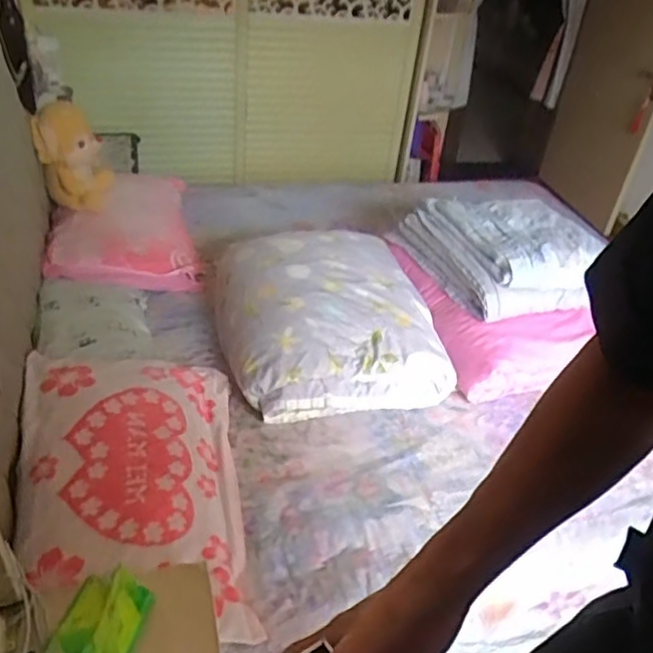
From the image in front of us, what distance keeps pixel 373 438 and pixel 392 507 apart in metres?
0.208

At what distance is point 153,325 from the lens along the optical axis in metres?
1.792

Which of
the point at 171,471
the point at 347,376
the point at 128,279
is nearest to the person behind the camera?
the point at 171,471

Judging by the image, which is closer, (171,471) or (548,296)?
(171,471)

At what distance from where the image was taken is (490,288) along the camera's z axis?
1.627 metres

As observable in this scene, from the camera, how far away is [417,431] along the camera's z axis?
1.558 meters

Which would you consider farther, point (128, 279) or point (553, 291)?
point (128, 279)

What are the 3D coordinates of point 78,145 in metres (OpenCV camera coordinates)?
(-0.814, -0.596, 2.076)

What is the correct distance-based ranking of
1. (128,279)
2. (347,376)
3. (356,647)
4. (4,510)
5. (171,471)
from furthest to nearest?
(128,279), (347,376), (171,471), (4,510), (356,647)

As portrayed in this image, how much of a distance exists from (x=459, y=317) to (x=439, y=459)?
402 millimetres

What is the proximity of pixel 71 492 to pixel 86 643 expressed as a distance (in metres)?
0.488

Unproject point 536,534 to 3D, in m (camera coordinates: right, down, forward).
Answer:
(0.150, 0.148, 0.450)

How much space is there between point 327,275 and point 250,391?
1.389ft

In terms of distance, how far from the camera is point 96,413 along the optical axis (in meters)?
1.326

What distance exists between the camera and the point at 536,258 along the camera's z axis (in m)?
1.626

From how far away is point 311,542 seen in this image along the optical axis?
1257 mm

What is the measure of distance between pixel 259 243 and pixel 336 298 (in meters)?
0.384

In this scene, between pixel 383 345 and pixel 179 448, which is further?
pixel 383 345

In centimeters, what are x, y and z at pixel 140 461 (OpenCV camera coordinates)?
(-36.7, 26.6, 124.6)

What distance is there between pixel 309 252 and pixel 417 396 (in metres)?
0.535

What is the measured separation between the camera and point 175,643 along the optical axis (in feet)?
2.715

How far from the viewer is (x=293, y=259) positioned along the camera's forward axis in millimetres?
1801

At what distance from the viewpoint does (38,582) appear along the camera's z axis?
104.5 centimetres
